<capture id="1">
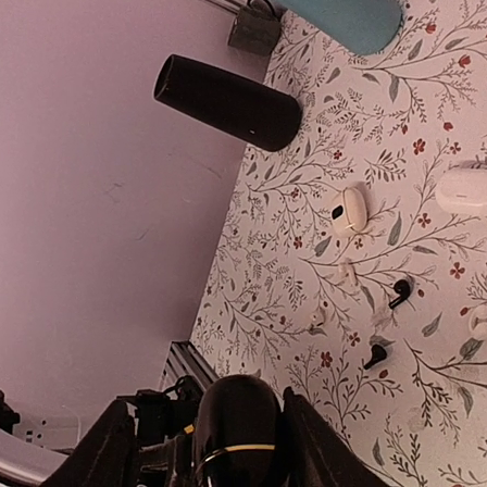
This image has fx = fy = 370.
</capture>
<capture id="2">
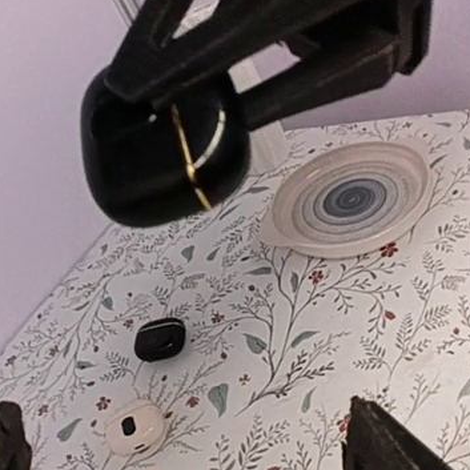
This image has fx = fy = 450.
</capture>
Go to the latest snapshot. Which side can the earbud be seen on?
left
